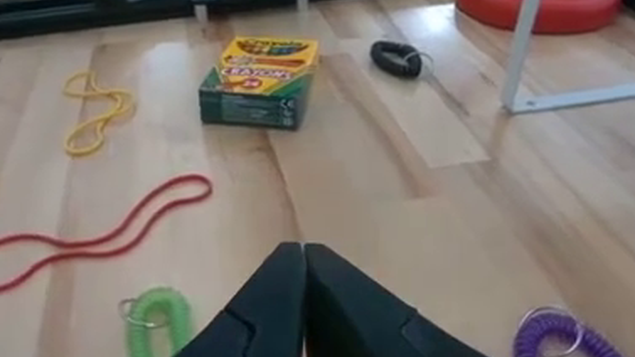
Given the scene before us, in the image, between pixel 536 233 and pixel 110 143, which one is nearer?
pixel 536 233

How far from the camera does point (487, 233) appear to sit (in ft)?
1.024

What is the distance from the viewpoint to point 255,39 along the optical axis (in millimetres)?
451

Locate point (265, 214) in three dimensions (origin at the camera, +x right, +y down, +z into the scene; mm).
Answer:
(-32, 21, 320)

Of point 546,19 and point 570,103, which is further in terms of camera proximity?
point 546,19

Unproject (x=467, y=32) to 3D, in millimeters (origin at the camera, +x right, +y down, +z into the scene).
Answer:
(138, -137, 526)

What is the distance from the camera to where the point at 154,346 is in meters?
0.246

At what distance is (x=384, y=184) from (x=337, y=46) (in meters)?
0.204

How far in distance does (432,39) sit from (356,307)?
1.552ft

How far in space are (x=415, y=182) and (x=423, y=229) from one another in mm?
43

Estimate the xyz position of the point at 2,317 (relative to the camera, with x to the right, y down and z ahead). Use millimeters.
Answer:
(-157, 69, 256)

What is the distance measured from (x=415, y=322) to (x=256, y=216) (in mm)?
252

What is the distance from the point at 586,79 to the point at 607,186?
14.0 centimetres

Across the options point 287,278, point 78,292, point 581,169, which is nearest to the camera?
point 287,278

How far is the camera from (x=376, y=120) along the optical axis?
1.324ft

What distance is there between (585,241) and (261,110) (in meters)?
0.214

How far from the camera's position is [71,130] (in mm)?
391

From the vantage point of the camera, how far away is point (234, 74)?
400 millimetres

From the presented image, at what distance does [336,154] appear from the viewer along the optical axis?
1.215ft

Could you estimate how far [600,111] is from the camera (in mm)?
413

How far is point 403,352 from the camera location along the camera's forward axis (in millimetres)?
65

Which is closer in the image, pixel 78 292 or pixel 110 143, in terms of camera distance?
pixel 78 292

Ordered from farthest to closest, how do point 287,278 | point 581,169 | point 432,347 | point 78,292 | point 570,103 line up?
point 570,103 > point 581,169 > point 78,292 > point 287,278 > point 432,347
